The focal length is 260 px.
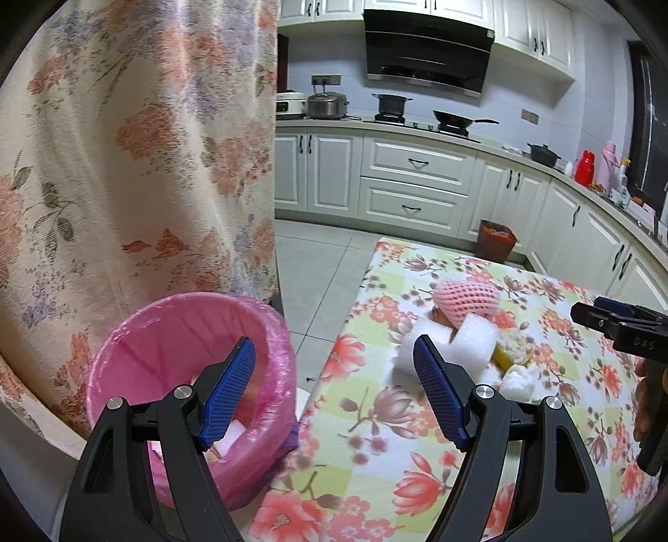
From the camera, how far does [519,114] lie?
137.8 centimetres

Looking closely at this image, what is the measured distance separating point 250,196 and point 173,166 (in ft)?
0.809

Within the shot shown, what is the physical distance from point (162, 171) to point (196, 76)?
165mm

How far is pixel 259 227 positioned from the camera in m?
0.553

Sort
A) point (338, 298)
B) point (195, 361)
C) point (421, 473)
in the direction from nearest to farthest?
1. point (421, 473)
2. point (195, 361)
3. point (338, 298)

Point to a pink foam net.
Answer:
(466,298)

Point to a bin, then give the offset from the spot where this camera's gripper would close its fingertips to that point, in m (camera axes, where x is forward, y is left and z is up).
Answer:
(188,362), offset (0.197, 0.223, -0.097)

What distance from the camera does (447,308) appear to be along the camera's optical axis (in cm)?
33.7

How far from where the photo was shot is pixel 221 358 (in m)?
0.347

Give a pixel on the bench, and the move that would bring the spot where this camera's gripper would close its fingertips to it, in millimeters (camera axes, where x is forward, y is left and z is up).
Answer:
[417,437], offset (96, -88, -139)

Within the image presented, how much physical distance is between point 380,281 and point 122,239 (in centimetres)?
40.2

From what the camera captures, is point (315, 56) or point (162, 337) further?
point (315, 56)

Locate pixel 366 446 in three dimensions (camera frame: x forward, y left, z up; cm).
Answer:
(22.1, -3.2, -17.5)

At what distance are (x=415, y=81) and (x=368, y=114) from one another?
49.5 cm

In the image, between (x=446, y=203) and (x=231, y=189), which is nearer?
(x=231, y=189)

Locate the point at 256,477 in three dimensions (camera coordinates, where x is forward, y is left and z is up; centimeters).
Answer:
(17.5, 7.2, -18.5)

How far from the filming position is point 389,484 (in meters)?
0.186

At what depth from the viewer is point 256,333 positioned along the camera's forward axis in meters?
0.279

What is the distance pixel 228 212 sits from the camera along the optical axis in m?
0.435

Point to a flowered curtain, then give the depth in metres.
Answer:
[138, 146], 0.205 metres

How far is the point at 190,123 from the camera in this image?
0.264m
